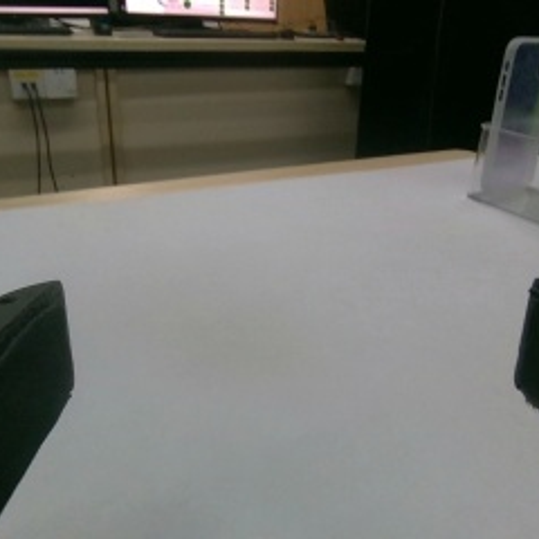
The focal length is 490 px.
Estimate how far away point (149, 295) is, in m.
0.309
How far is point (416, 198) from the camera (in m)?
0.482
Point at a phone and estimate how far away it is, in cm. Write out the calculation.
Location: (531, 70)
Opposite edges: (499, 195), (538, 38)
Apparent size = sqrt((538 - 499)^2 + (195 - 38)^2) = 162 px
Real size: about 14.6 cm
Depth = focal length * real size / apparent size = 490 * 14.6 / 162 = 44.2 cm
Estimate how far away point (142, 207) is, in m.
0.429
